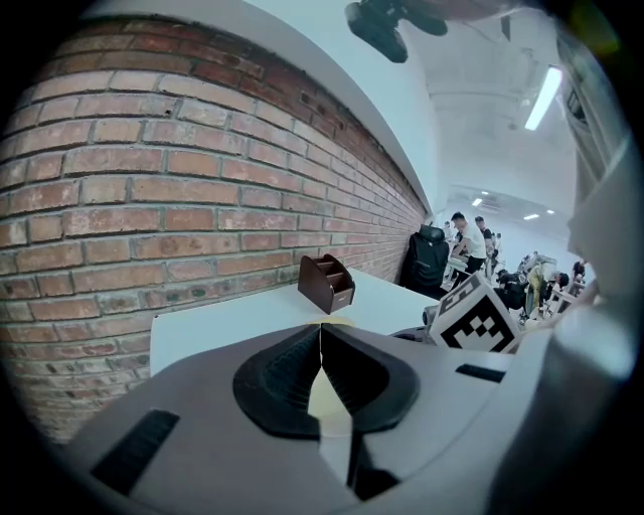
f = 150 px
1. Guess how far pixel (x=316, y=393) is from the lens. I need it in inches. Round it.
around 7 in
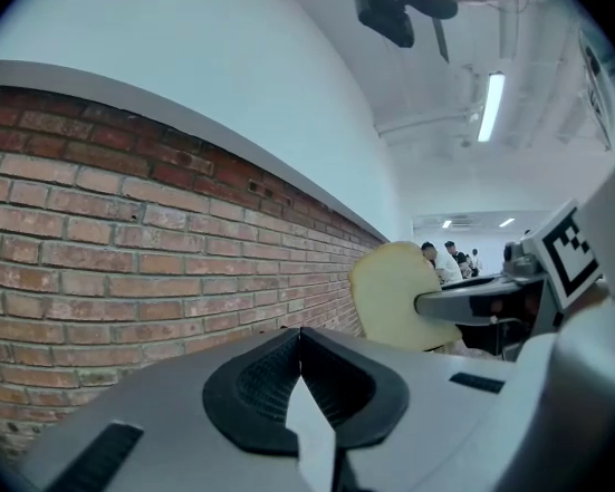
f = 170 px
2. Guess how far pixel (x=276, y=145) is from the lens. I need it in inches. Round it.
around 18 in
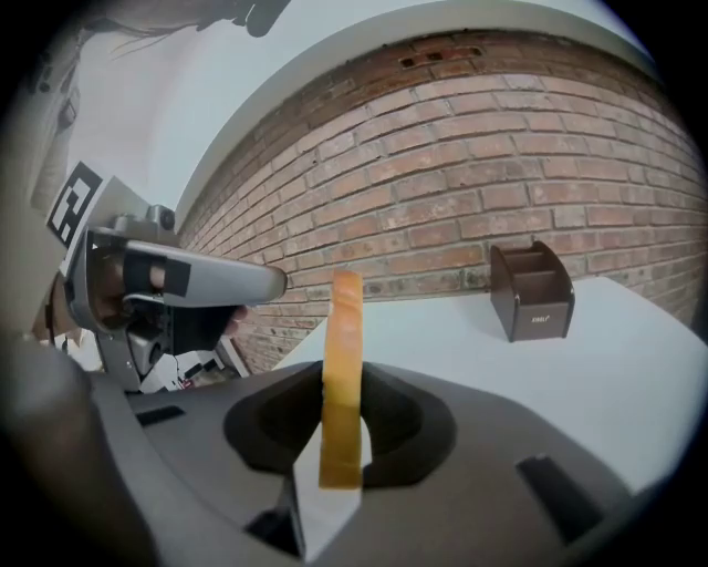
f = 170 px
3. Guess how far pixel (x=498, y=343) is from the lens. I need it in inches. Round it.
around 8 in
